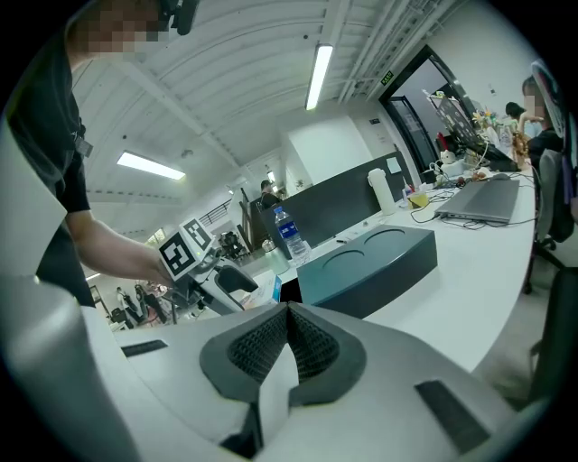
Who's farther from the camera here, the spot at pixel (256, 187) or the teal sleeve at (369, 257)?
The spot at pixel (256, 187).
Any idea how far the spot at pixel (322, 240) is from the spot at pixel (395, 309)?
44.4 cm.
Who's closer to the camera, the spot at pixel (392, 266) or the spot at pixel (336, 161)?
The spot at pixel (392, 266).
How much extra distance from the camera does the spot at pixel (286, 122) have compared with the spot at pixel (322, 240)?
163.8 cm.
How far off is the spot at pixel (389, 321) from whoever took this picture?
14.6 cm.
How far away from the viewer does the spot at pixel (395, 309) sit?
15.8 cm.
